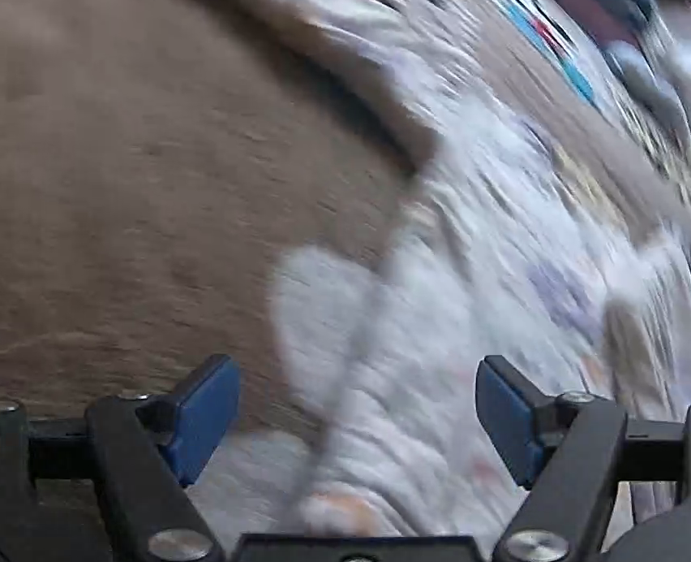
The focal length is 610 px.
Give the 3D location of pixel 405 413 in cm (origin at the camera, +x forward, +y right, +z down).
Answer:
(19.5, 2.0, 4.4)

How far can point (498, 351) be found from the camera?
24.0 cm

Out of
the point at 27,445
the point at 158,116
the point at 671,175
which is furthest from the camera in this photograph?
the point at 671,175

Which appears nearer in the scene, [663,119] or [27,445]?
[27,445]

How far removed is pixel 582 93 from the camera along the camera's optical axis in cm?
70.9

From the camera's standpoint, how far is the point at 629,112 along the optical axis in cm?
91.1

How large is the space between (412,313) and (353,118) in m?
0.112

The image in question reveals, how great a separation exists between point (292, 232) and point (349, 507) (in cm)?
9.9

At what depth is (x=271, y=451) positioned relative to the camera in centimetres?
16.4

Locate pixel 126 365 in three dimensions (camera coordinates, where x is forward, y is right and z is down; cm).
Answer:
(14.8, -5.6, 2.3)

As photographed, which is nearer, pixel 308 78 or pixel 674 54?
pixel 308 78

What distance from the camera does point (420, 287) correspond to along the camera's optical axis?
0.224m

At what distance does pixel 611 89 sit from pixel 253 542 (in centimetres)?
102.3

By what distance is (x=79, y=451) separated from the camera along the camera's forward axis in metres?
0.090

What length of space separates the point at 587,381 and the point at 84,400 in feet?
0.747

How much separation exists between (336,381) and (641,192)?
0.575 m

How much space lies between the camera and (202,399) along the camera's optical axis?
11.4 cm

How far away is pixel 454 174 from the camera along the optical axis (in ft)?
0.897

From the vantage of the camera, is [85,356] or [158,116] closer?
[85,356]

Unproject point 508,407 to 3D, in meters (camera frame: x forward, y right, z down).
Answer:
(0.113, 0.032, 0.025)

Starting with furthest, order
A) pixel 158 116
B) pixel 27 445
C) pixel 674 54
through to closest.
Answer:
pixel 674 54 > pixel 158 116 > pixel 27 445

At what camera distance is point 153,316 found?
161 millimetres

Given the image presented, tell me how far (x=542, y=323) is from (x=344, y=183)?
4.49 inches
